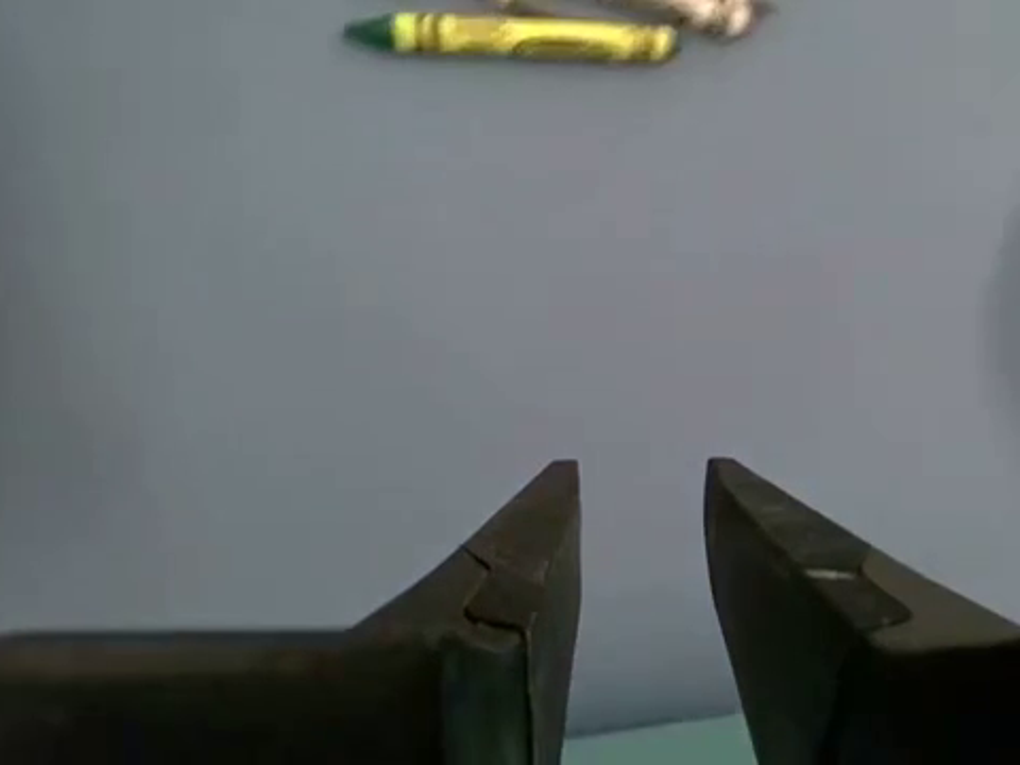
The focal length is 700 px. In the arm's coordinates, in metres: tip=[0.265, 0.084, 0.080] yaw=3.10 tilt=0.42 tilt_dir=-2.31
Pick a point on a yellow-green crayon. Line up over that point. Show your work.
Yellow-green crayon: at (404, 32)
Going straight down, the gripper lands at: (532, 430)
Error right in the picture ~ -0.035 m
Error up in the picture ~ 0.105 m
Picture right, in the arm's axes = (cos(yaw), sin(yaw)) = (cos(3.10), sin(3.10)) = (-0.999, 0.042)
Picture up, in the arm's axes = (-sin(yaw), cos(yaw)) = (-0.042, -0.999)
Move = error right * picture right + error up * picture up = -0.035 * (-0.999, 0.042) + 0.105 * (-0.042, -0.999) = (0.031, -0.106) m
Goal = tip + move = (0.265, 0.084) + (0.031, -0.106) = (0.296, -0.022) m
Length of the move = sqrt(0.031**2 + (-0.106)**2) = 0.110 m
Lined up to begin with (within 0.02 m)? 0.110 >= 0.02, so no
